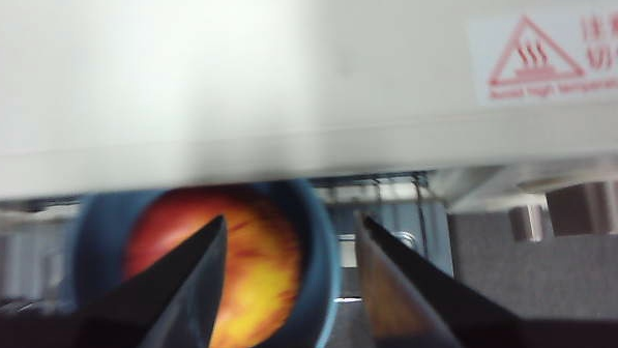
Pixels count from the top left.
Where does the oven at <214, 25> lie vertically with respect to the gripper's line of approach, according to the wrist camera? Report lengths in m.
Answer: Up: 0.055 m.
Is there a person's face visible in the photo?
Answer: No, no person's face is visible in the photo.
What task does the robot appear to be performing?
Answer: The robot appears to be reaching toward a round container and its contents beside a pale appliance.
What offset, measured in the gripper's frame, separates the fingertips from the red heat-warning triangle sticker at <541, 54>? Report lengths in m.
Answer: Right: 0.059 m, up: 0.051 m, back: 0.005 m.
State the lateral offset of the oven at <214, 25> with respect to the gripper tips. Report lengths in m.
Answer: Left: 0.022 m.
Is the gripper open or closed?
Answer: The gripper is open, with a clear gap between its two dark fingers.
